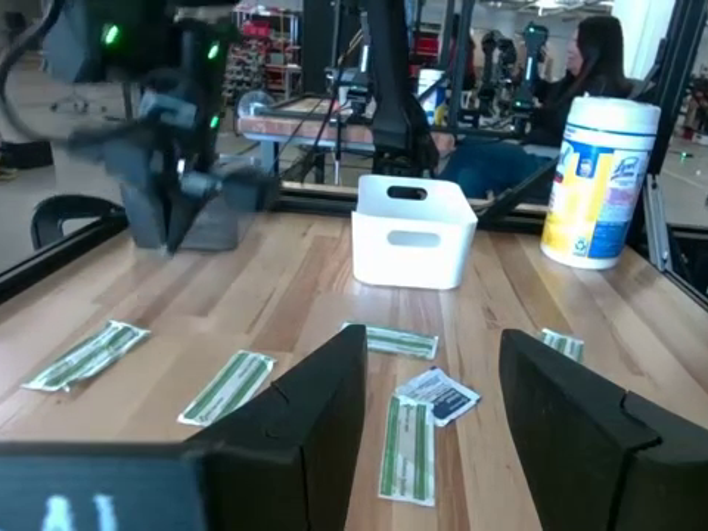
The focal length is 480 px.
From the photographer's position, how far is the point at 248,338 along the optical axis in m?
0.435

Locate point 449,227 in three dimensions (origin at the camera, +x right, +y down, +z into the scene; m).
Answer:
(0.102, -0.040, 0.503)

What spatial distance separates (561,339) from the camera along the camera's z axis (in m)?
0.449

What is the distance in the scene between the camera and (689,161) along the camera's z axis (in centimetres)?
370.5

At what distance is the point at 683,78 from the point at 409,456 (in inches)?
26.84

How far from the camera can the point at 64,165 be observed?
389.9cm

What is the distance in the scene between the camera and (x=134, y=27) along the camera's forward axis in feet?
1.220

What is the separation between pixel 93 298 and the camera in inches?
19.24

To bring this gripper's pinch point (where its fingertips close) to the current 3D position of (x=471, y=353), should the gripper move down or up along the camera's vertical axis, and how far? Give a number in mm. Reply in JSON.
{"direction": "down", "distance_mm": 59}

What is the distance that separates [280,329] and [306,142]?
4.981 ft

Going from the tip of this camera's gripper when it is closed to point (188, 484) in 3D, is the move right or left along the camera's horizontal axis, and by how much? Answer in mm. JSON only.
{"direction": "left", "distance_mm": 33}

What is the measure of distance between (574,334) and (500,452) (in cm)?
20.0

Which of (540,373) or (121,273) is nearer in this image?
(540,373)

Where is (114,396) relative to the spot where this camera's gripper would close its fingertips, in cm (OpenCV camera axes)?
(-19.2, 7.4, 25.0)

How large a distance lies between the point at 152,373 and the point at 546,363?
36.1 cm

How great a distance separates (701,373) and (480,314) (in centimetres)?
20.9

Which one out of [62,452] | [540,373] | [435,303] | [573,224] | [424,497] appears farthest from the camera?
[573,224]

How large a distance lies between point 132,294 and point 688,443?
51.5 cm

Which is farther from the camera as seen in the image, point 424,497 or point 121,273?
point 121,273

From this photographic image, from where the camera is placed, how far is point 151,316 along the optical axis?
46.4 centimetres

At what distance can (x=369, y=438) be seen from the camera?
32.3cm

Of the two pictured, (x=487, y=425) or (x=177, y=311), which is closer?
(x=487, y=425)

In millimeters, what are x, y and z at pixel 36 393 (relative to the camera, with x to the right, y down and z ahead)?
(-224, 91, 358)

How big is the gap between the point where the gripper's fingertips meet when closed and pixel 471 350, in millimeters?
337

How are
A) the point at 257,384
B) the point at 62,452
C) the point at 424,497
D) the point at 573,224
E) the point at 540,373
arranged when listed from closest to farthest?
the point at 62,452 → the point at 540,373 → the point at 424,497 → the point at 257,384 → the point at 573,224

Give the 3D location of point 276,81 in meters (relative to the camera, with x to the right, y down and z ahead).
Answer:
(-0.616, -1.482, 3.939)

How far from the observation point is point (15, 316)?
451 millimetres
